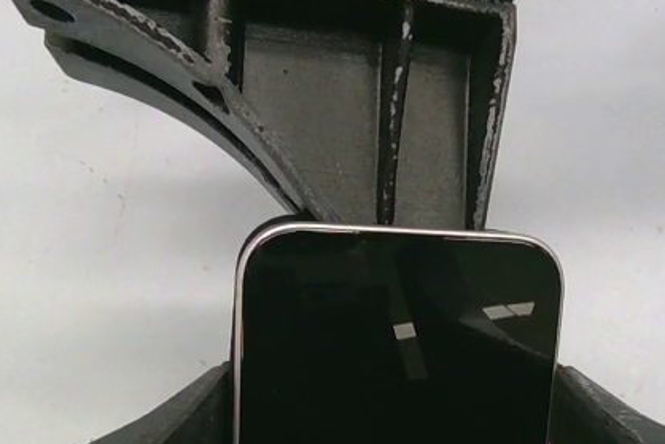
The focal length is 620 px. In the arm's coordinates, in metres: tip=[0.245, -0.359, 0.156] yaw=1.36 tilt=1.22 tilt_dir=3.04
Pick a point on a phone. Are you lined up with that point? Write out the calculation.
Phone: at (395, 352)
Spot straight below the gripper: (395, 379)
Offset right in the image ~ 0.004 m
Offset up in the image ~ 0.003 m
Image right, in the arm's axes = (cos(yaw), sin(yaw)) = (cos(1.36), sin(1.36)) = (0.209, 0.978)
Image up, in the arm's axes = (-sin(yaw), cos(yaw)) = (-0.978, 0.209)
Move = offset right * image right + offset up * image up = 0.004 * (0.209, 0.978) + 0.003 * (-0.978, 0.209) = (-0.002, 0.005) m
Goal = tip + move = (0.245, -0.359) + (-0.002, 0.005) = (0.243, -0.354) m
Length of the move = sqrt((-0.002)**2 + 0.005**2) = 0.005 m
Lined up (within 0.02 m)? 0.005 < 0.02, so yes
